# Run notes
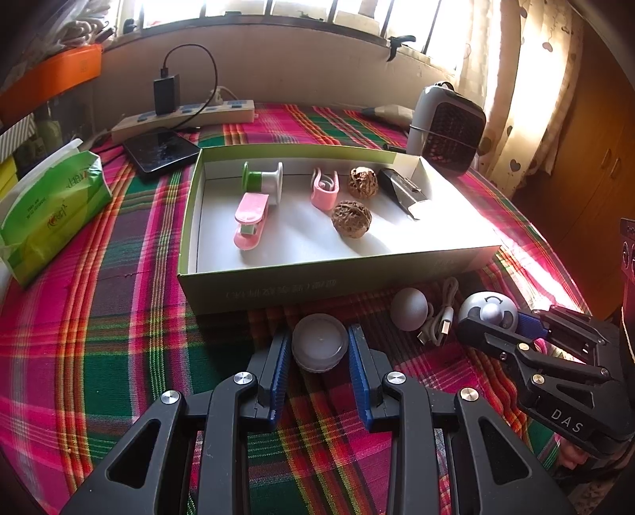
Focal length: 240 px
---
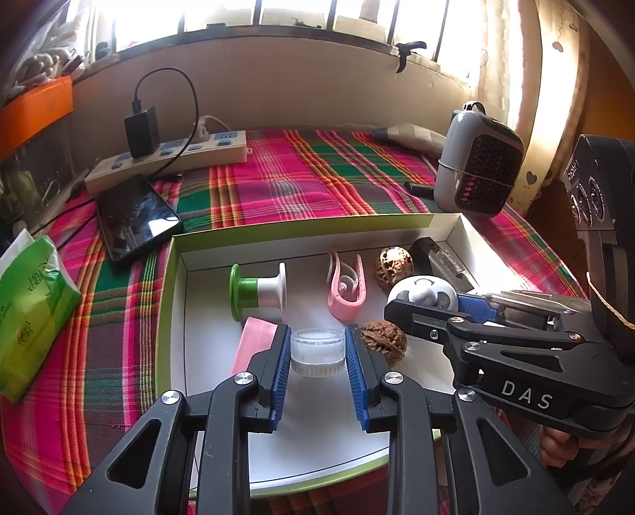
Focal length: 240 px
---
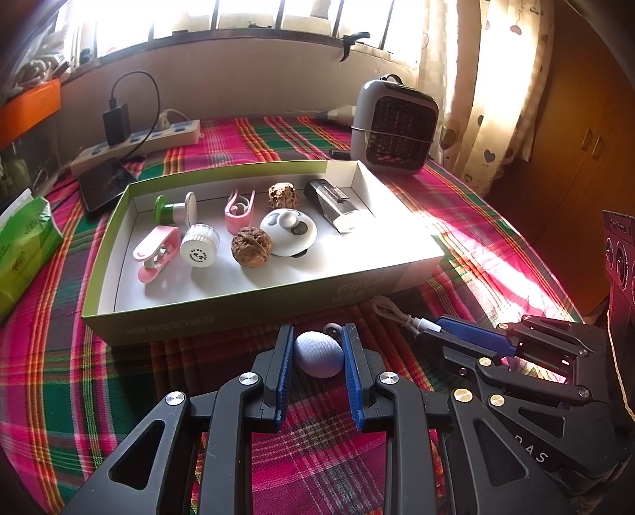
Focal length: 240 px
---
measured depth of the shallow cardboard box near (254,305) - 13 cm
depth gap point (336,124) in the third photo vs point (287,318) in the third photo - 31 cm
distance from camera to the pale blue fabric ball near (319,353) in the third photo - 11 cm
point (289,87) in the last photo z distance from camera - 45 cm
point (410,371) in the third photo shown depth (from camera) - 14 cm
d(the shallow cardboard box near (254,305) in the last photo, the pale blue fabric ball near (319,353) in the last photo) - 4 cm
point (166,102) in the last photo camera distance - 35 cm
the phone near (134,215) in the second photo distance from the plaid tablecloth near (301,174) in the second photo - 20 cm
